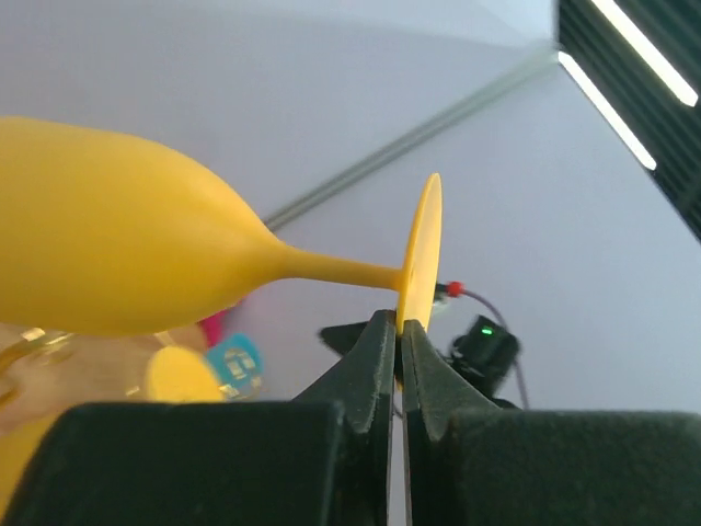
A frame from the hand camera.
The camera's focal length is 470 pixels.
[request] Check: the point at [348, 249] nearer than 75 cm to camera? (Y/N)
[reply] N
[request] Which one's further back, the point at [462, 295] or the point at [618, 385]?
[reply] point at [462, 295]
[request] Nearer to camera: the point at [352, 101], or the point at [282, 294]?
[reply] point at [352, 101]
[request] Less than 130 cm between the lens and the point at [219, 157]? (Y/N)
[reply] Y
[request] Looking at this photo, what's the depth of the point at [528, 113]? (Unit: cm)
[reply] 93
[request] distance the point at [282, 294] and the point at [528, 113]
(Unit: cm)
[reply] 65
